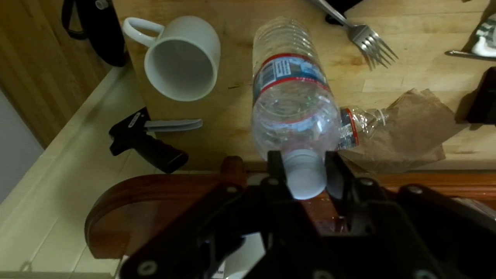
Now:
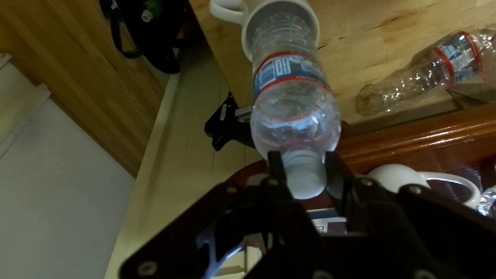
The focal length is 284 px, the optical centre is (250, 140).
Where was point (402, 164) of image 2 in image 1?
hidden
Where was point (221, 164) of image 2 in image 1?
[130, 169]
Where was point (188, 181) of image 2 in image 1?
[90, 178]
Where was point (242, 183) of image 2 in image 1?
[125, 193]
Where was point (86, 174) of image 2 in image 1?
out of view
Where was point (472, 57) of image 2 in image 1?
[350, 131]
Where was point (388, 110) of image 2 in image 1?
hidden
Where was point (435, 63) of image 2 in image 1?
hidden
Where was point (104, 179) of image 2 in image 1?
[14, 154]
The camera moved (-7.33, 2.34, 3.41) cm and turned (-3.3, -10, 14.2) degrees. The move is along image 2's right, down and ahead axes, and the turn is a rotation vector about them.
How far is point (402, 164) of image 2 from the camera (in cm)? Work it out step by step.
Match in image 1: hidden, so can't triangulate
Depth ≈ 35.3 cm
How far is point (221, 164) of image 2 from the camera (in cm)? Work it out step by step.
Match in image 1: (130, 169)
Lens distortion: small
Corrected for the turn = (130, 169) rotated by (3.3, 10, -14.2) degrees = (193, 173)
Parallax in x = 193 - 221 = -28 px
Pixels from centre = 193 - 250 = -57 px
Depth = (focal length · move right - pixels from centre · move ahead) / parallax = (284 · (-7.33) - (-57) · 3.41) / (-28) = (-2081.72 - (-194.37)) / (-28) = -1887.35 / (-28) = 67.4 cm
